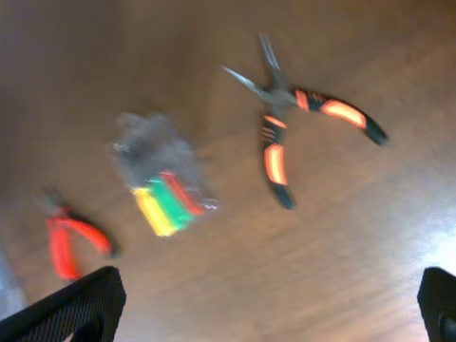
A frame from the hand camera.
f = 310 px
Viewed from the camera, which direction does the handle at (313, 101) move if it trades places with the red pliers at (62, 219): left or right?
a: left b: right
a
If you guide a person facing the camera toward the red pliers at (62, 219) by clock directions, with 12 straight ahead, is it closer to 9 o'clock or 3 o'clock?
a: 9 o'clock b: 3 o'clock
b
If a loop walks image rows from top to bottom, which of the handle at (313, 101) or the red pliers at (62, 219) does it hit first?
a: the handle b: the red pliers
a
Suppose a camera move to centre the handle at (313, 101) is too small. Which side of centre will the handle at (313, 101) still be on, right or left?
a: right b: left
a
